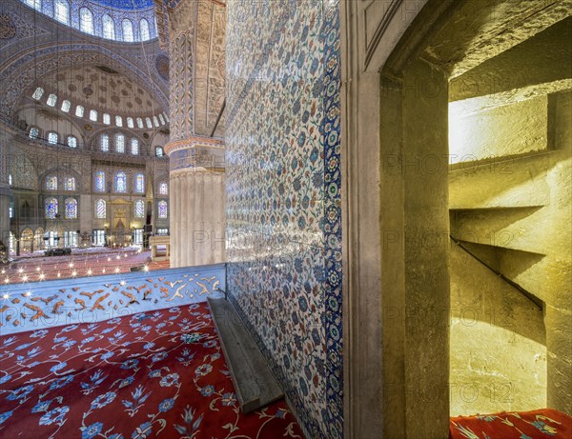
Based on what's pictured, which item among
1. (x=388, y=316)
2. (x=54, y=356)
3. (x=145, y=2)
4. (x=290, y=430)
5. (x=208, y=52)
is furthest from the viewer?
(x=145, y=2)

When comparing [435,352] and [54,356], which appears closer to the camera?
[435,352]

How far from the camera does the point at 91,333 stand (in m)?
2.28

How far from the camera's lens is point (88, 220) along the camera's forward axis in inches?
698

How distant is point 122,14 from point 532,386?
22785mm

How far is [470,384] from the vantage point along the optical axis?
2740 millimetres

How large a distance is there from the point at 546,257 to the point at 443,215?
1557 millimetres

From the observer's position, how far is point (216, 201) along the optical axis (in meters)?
5.32

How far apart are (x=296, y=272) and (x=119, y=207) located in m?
23.1

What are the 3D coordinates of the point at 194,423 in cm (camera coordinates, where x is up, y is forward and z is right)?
(-118, 129, -53)

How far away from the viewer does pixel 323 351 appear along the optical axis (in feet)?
3.48

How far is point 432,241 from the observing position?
3.28ft

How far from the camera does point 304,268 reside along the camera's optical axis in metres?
1.21

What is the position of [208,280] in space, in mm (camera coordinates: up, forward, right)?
(-885, 3227, -1127)

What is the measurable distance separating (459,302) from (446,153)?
253 centimetres

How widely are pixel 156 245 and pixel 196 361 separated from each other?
33.5 feet

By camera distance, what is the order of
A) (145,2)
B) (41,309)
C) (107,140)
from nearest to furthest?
(41,309)
(145,2)
(107,140)

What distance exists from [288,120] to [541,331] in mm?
3373

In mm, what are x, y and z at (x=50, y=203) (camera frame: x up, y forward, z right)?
(1203, 16516, -17511)

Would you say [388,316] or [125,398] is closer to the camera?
[388,316]

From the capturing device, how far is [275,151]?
5.05 feet

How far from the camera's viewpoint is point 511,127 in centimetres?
177

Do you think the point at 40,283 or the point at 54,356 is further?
the point at 40,283
